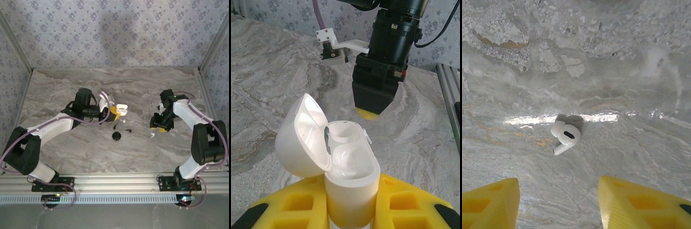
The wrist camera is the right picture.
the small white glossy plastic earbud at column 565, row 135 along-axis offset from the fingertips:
2 inches
